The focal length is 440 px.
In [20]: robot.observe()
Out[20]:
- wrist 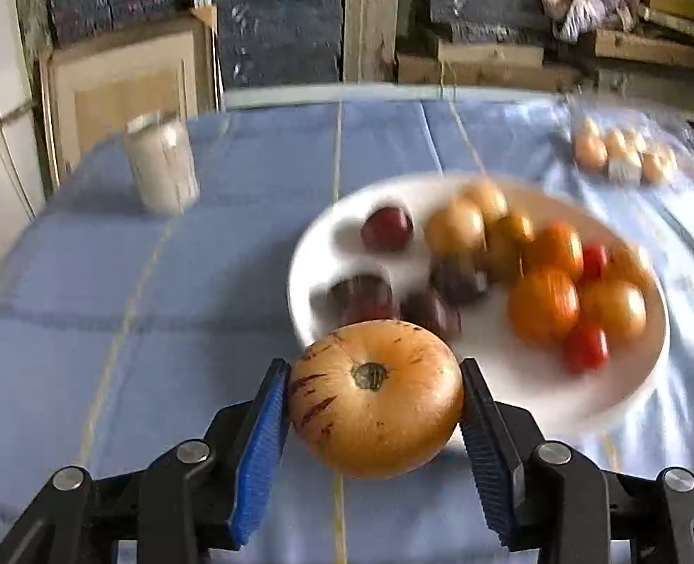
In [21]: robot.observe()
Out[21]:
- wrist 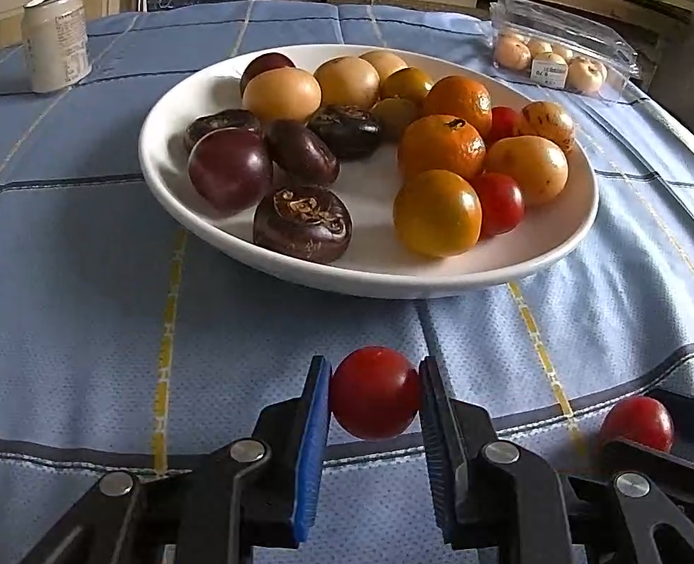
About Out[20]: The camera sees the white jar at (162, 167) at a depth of 37.2 cm.
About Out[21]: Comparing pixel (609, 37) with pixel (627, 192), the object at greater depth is pixel (609, 37).
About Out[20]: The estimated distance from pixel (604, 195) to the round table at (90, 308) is 50.2 cm.
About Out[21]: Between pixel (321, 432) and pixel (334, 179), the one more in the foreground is pixel (321, 432).
